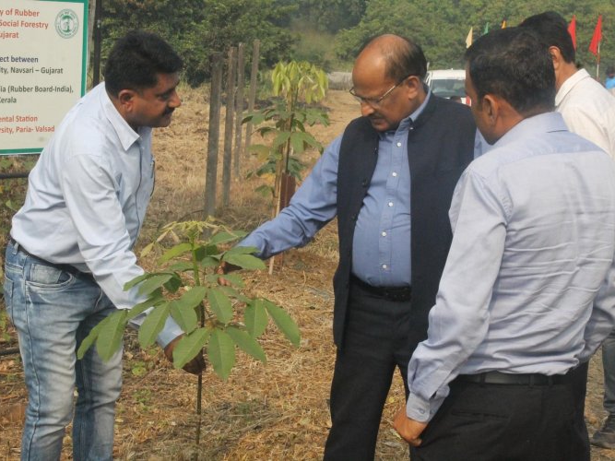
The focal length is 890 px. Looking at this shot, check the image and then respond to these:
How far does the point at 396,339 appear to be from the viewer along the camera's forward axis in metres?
3.19

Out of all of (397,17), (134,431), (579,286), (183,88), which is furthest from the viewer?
(397,17)

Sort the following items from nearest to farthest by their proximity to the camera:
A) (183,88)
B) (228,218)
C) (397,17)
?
(228,218) < (183,88) < (397,17)

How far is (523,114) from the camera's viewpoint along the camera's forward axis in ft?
7.87

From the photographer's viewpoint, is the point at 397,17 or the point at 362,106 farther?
the point at 397,17

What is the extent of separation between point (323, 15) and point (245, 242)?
129 ft

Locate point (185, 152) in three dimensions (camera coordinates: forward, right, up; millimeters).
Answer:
(11833, -1629, 1043)

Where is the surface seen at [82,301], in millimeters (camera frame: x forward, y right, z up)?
(3217, -820, -260)

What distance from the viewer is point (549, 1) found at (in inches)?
1502

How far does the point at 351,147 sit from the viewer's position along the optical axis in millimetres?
3278

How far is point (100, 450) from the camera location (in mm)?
3452

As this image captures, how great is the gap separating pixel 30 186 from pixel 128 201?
360 mm

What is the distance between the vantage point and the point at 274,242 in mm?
3405

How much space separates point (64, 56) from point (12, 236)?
1.49m

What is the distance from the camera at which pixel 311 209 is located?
11.3 feet

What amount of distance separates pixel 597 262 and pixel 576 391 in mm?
455

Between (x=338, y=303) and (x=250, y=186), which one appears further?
(x=250, y=186)

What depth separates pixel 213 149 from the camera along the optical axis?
7.04 metres

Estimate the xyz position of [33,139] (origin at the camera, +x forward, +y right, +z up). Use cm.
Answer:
(436, -135, 45)

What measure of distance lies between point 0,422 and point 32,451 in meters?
1.32

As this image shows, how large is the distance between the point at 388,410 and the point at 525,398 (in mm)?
2449

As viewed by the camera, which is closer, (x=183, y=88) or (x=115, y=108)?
(x=115, y=108)

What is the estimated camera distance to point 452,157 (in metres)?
3.15
